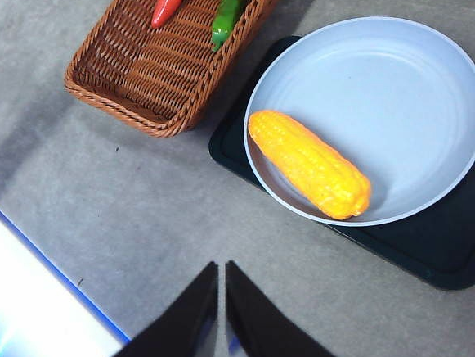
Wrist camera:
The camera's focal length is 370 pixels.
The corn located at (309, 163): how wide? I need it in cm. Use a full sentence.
The corn located at (309, 163) is approximately 4.6 centimetres in width.
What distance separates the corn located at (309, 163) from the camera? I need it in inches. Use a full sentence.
The corn located at (309, 163) appears at a camera distance of 12.1 inches.
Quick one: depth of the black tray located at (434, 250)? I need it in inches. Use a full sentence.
The black tray located at (434, 250) lies at roughly 11.3 inches from the camera.
